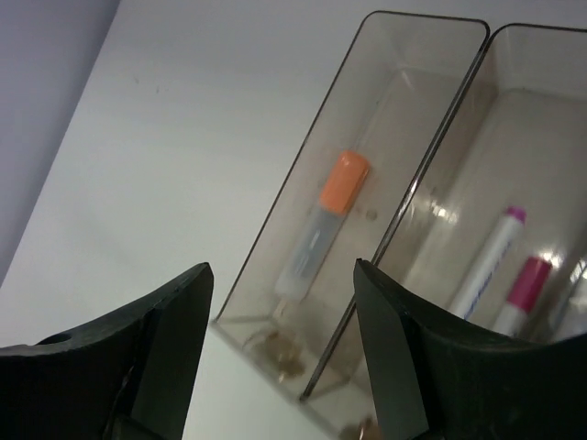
To grasp the short orange cap, the jaws have to slide right.
Straight-line range from the fingertips to the pink marker near [523, 297]: 5.4 inches.
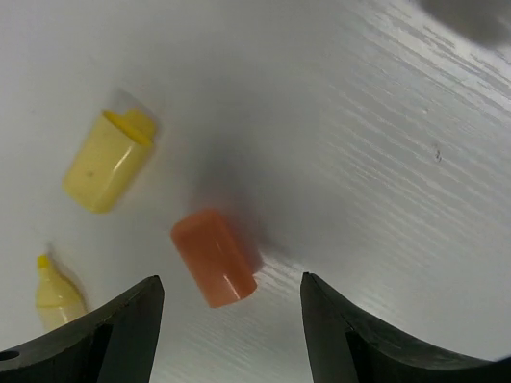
To grasp the yellow marker near [60, 302], the jaws have to slide left.
Straight-line range from the fingertips to the short orange cap: 0.7 inches.
